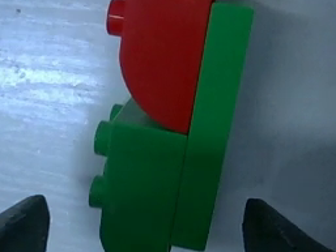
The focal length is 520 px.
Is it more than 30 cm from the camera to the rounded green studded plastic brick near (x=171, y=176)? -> no
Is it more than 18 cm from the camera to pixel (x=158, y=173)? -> no
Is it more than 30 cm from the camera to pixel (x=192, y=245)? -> no
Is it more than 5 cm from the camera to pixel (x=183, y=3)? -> yes
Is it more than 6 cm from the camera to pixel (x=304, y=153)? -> yes
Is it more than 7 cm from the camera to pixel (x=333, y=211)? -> yes
